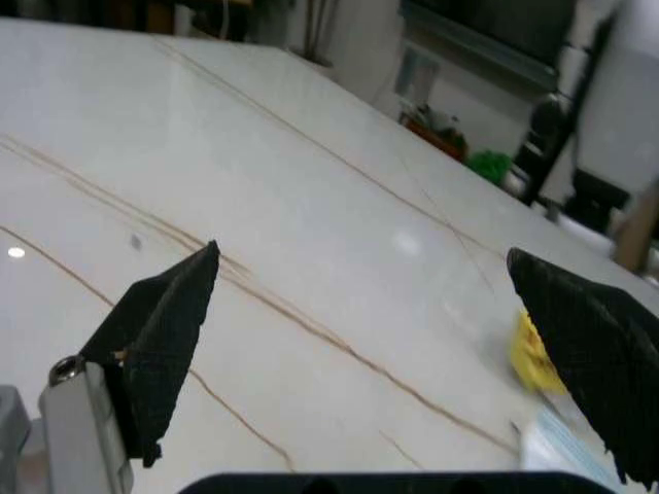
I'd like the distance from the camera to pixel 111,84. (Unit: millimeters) Pixel 111,84 sits about 397 mm away.
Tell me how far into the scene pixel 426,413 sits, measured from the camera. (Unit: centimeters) Somewhere near 21.3 cm.
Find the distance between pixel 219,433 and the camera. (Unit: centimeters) Somewhere near 16.4 cm.
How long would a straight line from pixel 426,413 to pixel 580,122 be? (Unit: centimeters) About 73.9 cm.
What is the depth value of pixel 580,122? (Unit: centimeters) Maybe 70.3 cm.
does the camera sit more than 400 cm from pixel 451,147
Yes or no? no
